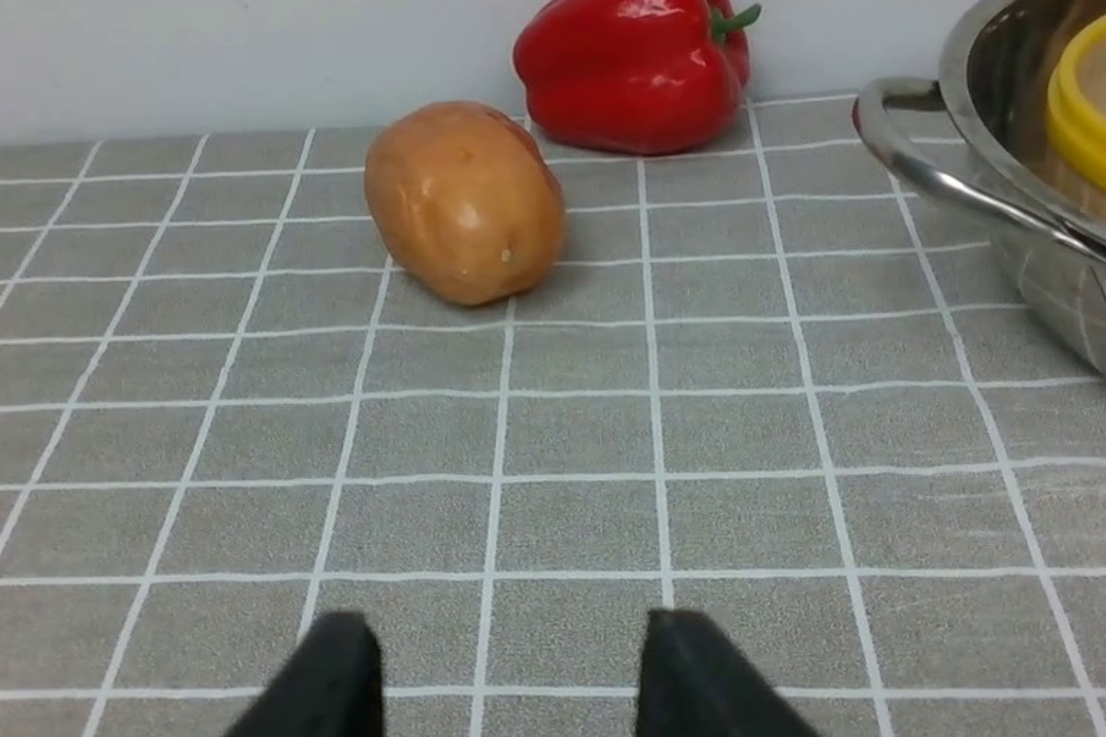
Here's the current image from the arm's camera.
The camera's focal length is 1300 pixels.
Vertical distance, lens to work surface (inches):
9.8
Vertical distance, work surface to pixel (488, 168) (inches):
2.0
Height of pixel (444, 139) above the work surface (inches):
2.2
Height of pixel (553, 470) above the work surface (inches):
0.0
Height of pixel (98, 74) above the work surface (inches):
1.1
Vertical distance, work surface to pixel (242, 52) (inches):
1.3
